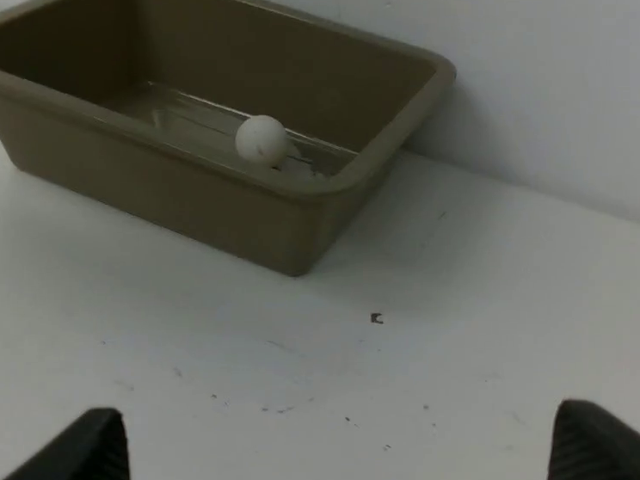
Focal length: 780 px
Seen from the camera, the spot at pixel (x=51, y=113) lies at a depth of 50.4 cm.
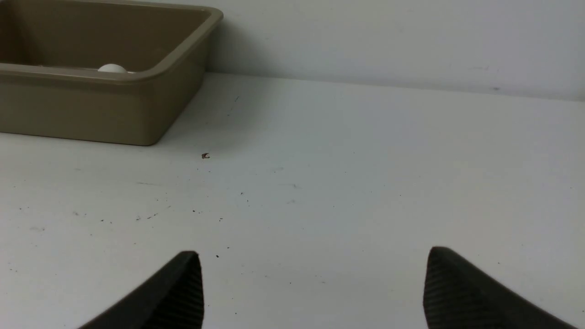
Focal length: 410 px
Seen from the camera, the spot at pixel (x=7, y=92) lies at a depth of 40.1 cm.
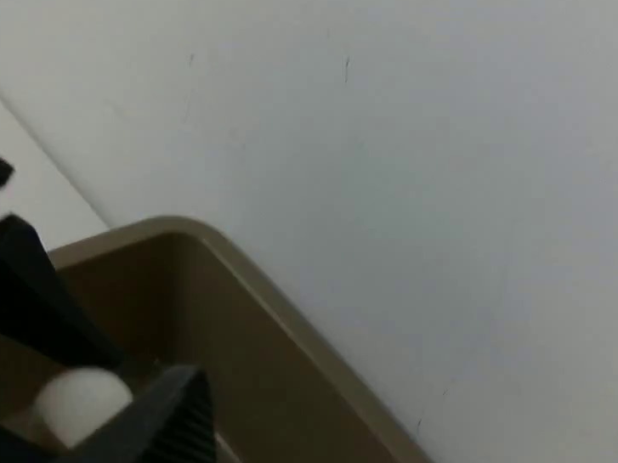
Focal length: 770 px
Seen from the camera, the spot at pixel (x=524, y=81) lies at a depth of 32.4 cm.
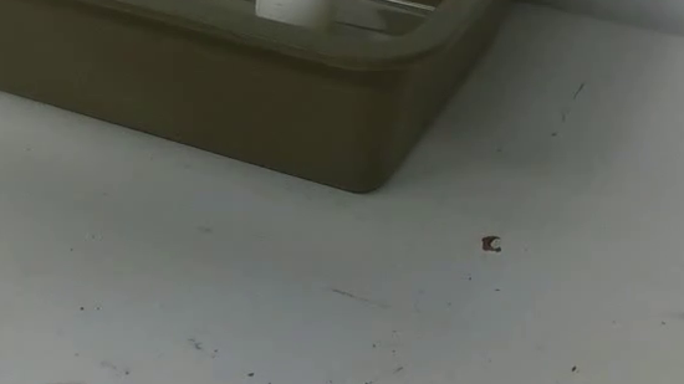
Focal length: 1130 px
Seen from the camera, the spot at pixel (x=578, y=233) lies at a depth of 47.7 cm.
